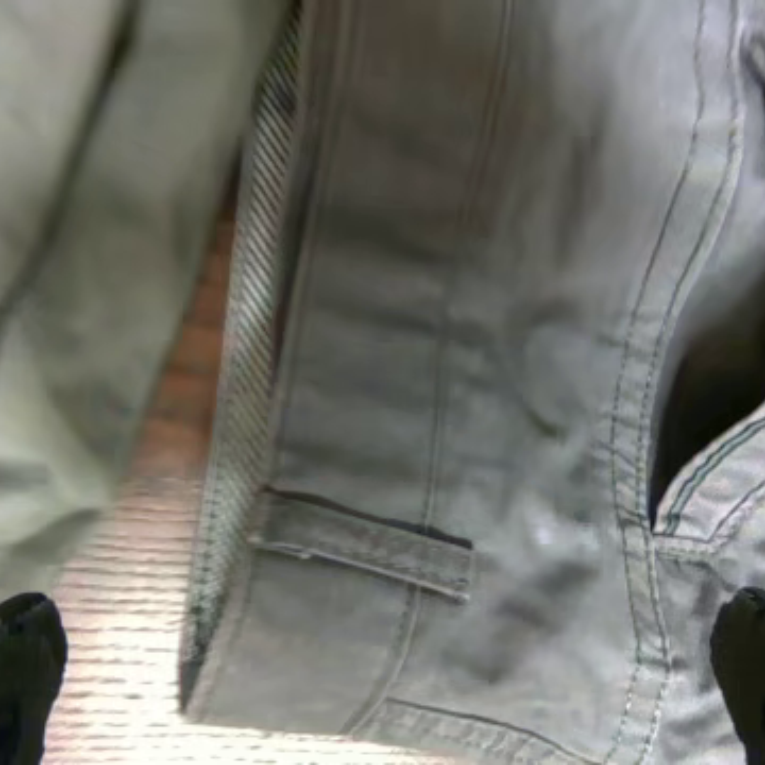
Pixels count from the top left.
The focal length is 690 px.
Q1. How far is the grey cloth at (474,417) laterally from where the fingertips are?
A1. 22 millimetres right

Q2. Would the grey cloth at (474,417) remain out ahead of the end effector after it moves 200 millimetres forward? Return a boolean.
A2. false

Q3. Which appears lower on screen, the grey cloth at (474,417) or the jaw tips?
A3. the jaw tips

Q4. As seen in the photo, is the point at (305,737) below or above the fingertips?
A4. below

